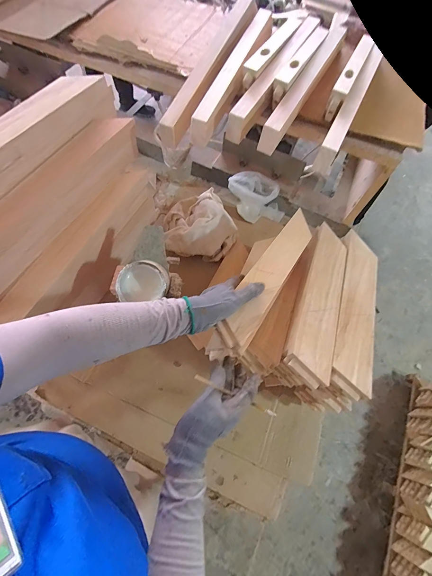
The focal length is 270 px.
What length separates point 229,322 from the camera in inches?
16.94

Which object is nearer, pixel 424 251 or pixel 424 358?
pixel 424 358

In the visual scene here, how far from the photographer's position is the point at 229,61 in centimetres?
52.5

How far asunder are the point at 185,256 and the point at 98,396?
0.365 m

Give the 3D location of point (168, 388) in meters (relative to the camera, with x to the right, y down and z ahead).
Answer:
(-0.099, 0.210, 0.563)

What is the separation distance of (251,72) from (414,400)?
4.388 feet

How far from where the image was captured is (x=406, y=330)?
1413 millimetres

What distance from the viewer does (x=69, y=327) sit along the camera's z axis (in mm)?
299

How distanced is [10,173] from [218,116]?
0.371m

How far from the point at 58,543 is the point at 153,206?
605mm

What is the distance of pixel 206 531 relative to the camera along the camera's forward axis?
102.3cm

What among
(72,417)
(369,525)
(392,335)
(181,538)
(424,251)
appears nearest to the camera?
(181,538)

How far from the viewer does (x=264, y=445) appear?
1.749ft

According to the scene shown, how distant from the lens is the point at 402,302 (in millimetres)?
1454

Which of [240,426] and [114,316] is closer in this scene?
[114,316]

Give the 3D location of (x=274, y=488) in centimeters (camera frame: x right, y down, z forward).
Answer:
(10.9, 37.1, 50.2)

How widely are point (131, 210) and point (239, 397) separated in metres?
0.443

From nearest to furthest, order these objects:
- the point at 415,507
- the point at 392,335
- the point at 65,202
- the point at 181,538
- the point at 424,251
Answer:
the point at 181,538, the point at 65,202, the point at 415,507, the point at 392,335, the point at 424,251

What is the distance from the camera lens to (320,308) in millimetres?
457

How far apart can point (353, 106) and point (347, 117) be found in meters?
0.033

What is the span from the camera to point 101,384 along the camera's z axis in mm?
565

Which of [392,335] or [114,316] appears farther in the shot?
[392,335]

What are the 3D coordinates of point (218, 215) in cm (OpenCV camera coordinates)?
(0.5, -16.7, 62.7)
